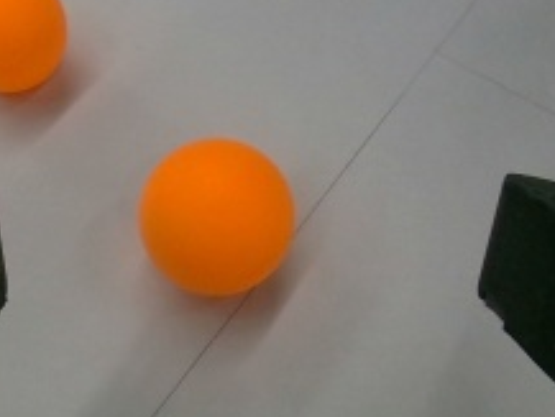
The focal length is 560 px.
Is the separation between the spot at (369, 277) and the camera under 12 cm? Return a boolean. false
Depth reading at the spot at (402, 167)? 18.6 cm
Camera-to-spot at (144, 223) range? 13.3 cm
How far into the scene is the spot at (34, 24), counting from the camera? 15.8 cm
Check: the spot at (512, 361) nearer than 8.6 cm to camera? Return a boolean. false
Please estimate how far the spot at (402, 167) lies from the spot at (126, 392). 11.0 cm
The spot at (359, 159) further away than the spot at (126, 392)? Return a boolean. true
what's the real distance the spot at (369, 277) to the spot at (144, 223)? 6.9 cm
